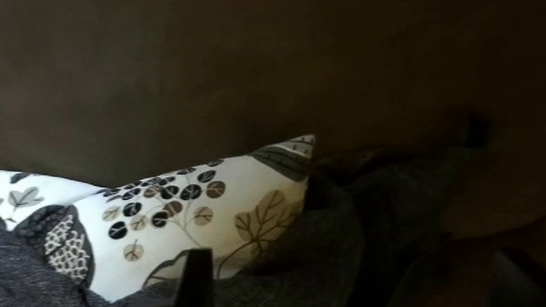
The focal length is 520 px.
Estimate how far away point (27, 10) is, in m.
0.528
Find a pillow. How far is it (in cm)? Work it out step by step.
Position in the image: (114, 235)
Edge pixels: (23, 237), (302, 208)
Apparent size = sqrt((302 - 23)^2 + (237 - 208)^2) = 281 px
Actual size ≈ 30.7 cm
Depth = focal length * actual size / apparent size = 520 * 30.7 / 281 = 56.8 cm
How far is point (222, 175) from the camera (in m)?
0.559
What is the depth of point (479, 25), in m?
0.548
